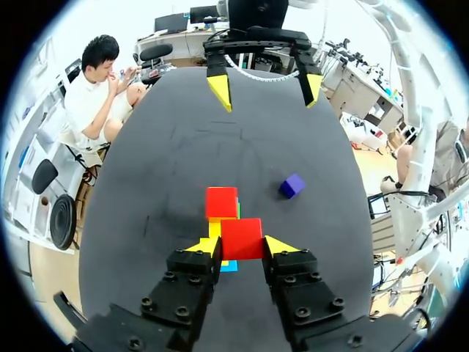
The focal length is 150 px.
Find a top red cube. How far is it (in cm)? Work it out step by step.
Location: (220, 198)
Endpoints: (206, 203), (237, 203)
Size in the image = 237 − 206 = 31 px
Physical size ≈ 3.0 cm
Distance from the camera = focal length × physical size / size in the image = 150 × 3.0 / 31 = 14.5 cm
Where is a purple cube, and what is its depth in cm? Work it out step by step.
Location: (292, 186)
Endpoints: (283, 194), (301, 178)
Size in the image = √((301 − 283)² + (194 − 178)²) = 24 px
Physical size ≈ 4.5 cm
Distance from the camera = focal length × physical size / size in the image = 150 × 4.5 / 24 = 28.1 cm
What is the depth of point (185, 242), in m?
0.230
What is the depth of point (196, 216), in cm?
25.3
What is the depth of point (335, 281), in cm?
21.4
